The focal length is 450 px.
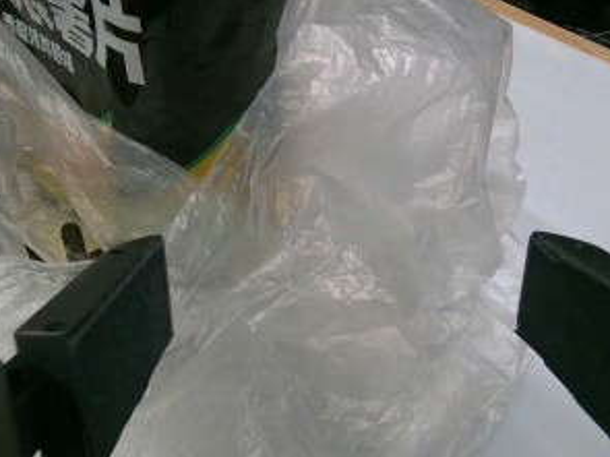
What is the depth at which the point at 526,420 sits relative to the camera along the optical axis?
16.8cm

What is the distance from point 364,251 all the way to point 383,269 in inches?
0.40

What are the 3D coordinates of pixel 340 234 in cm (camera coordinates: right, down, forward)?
(1.4, 0.2, 17.8)

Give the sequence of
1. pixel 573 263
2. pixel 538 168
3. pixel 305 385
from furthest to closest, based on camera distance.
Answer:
pixel 538 168 > pixel 305 385 > pixel 573 263

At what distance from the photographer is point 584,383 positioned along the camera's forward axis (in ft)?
0.258

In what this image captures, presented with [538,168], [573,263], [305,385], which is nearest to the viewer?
[573,263]

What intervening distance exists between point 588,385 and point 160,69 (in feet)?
0.456

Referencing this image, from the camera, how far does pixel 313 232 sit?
178 mm

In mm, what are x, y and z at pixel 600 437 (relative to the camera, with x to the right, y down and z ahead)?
(109, 77, 165)

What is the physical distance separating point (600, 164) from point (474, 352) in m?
0.156

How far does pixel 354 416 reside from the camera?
0.158 m

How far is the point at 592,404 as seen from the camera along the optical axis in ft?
0.252

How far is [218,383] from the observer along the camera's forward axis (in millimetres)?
163

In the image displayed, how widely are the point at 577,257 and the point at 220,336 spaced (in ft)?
0.404

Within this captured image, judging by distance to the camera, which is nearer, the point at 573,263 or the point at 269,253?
the point at 573,263

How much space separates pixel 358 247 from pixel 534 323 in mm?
92

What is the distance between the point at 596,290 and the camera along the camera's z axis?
0.244ft

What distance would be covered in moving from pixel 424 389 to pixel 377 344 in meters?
0.023

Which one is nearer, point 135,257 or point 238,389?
point 135,257

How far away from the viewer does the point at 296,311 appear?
0.560ft

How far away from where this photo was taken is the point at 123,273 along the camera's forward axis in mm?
77

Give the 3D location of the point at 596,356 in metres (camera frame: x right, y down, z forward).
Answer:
(0.049, 0.022, 0.075)

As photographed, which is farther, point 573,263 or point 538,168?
point 538,168
